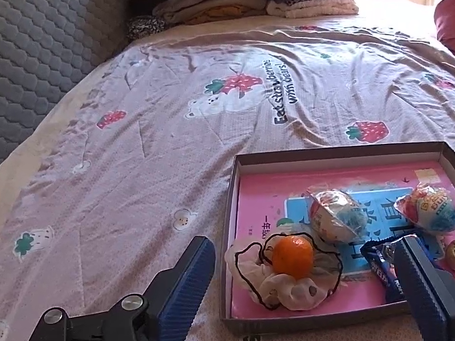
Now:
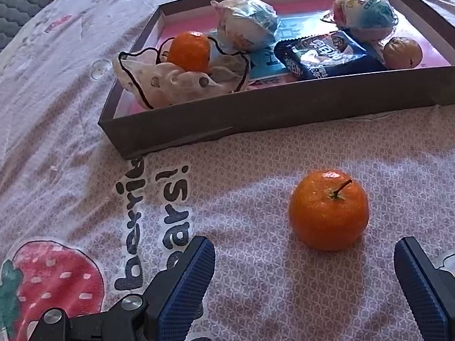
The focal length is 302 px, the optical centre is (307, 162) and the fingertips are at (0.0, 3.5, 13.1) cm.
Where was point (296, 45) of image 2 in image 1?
[382, 254]
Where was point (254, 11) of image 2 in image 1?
[349, 219]
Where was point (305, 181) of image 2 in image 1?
out of view
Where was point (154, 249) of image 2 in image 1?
out of view
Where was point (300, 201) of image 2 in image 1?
out of view
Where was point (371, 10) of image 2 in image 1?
[441, 216]
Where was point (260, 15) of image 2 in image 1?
[353, 222]
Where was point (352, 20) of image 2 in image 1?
[424, 221]
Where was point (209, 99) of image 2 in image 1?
[321, 314]
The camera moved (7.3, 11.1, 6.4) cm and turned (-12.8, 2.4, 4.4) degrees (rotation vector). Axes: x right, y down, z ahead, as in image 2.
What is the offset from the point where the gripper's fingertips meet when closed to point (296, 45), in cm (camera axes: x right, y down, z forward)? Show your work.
Match in image 1: (382, 254)
Lens distortion: too large to triangulate
Depth ≈ 22.4 cm
Right of the camera ≈ -0.8 cm
Down from the camera ≈ -9.1 cm
Offset = (right, down, depth) - fingertips = (-0.8, -9.1, 22.4) - (0.0, 3.5, 13.1) = (-0.8, -12.6, 9.3) cm
Between the fingers? no
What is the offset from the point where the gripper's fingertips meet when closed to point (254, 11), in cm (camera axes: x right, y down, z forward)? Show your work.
Match in image 1: (349, 219)
Lens distortion: too large to triangulate
Depth ≈ 22.6 cm
Right of the camera ≈ -4.4 cm
Down from the camera ≈ -12.5 cm
Offset = (right, down, depth) - fingertips = (-4.4, -12.5, 22.6) - (0.0, 3.5, 13.1) = (-4.4, -16.0, 9.5) cm
Between the fingers? no
